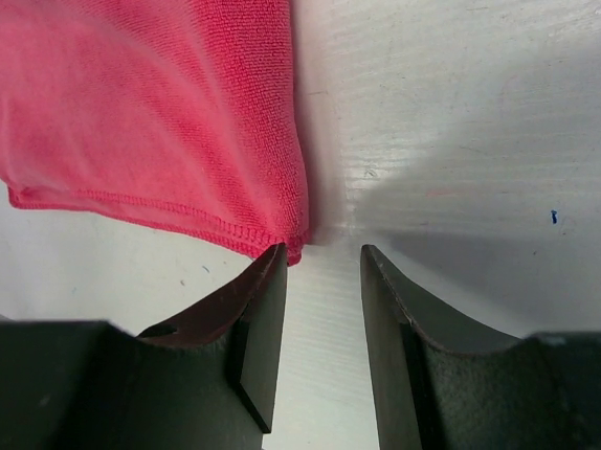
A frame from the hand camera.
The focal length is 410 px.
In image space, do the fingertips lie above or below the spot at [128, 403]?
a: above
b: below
a
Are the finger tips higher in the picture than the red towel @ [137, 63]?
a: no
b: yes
a
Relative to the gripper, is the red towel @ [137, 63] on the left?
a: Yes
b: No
a
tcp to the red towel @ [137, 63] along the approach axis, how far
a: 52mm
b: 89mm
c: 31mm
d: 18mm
b
